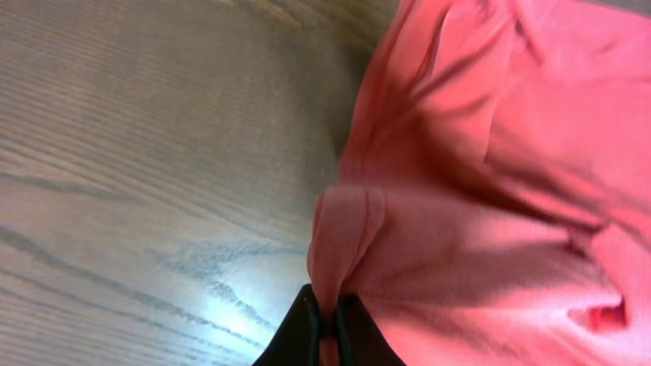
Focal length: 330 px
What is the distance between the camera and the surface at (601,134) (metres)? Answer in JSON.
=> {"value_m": 0.275}
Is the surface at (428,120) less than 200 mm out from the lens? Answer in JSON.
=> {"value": false}
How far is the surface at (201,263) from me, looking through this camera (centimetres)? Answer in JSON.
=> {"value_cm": 26.4}
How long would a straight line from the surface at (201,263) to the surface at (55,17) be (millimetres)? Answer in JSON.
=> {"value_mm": 235}
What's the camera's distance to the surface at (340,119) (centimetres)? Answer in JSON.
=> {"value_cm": 28.5}
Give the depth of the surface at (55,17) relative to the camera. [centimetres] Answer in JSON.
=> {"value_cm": 26.9}
